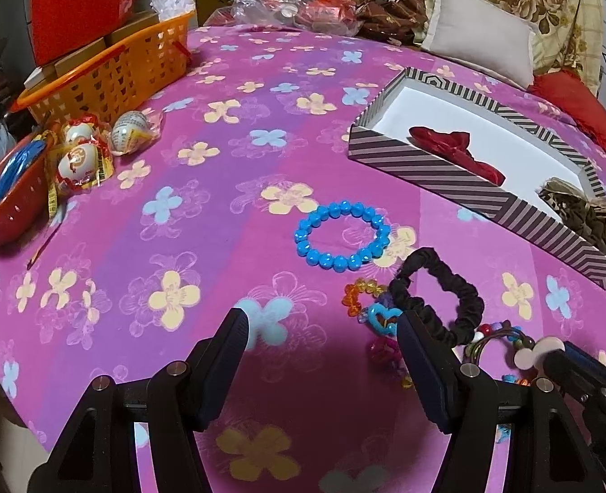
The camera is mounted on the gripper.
Need the closer of the spot at pixel (185, 86) and the spot at pixel (85, 260) to the camera. Answer: It's the spot at pixel (85, 260).
How far from the camera would you say the spot at pixel (408, 301) is, in m? Answer: It's roughly 0.150 metres from the lens.
Under 0.15 metres from the camera, the spot at pixel (409, 230)? Answer: no
